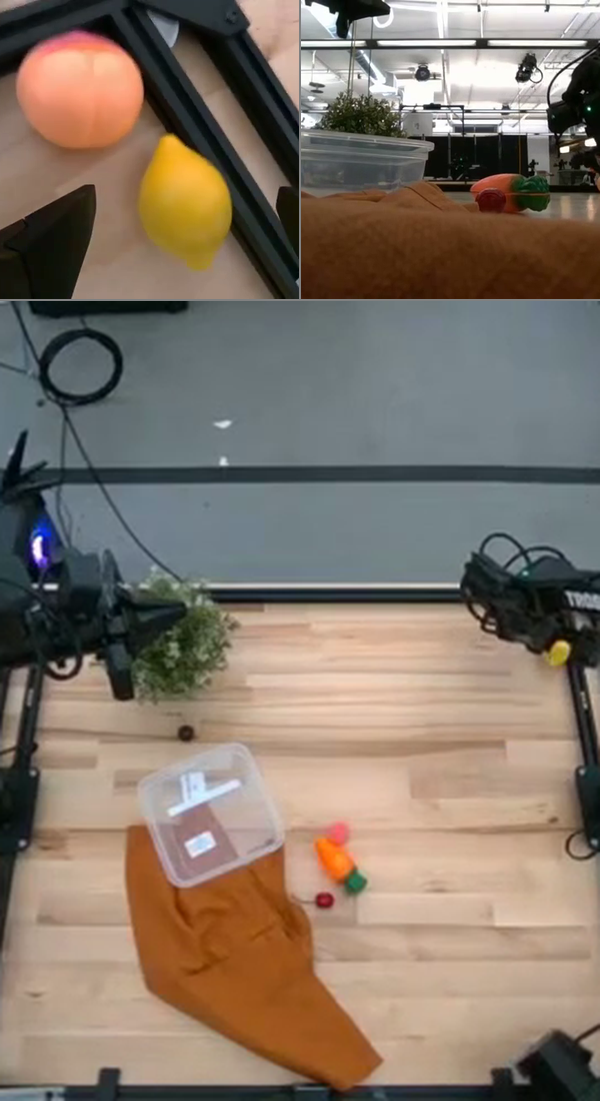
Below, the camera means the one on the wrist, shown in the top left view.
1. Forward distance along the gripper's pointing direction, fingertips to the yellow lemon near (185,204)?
Approx. 0.007 meters.
